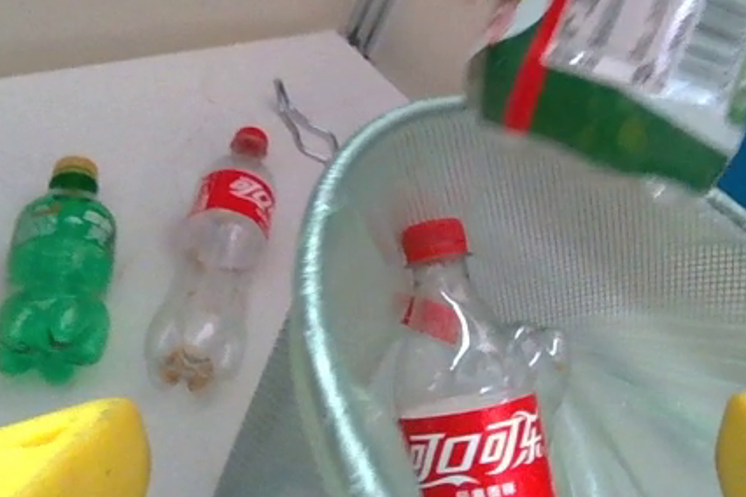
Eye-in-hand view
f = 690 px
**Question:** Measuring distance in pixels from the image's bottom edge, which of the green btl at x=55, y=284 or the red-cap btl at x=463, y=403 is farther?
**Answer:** the green btl

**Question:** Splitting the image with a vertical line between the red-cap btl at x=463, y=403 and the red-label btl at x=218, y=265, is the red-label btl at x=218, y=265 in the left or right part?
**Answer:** left

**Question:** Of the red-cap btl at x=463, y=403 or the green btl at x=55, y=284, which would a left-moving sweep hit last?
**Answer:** the green btl

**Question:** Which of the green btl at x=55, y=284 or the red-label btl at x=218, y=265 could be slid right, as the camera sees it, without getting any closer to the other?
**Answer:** the red-label btl

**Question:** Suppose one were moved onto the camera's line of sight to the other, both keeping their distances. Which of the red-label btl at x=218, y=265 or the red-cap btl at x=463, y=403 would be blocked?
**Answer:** the red-label btl

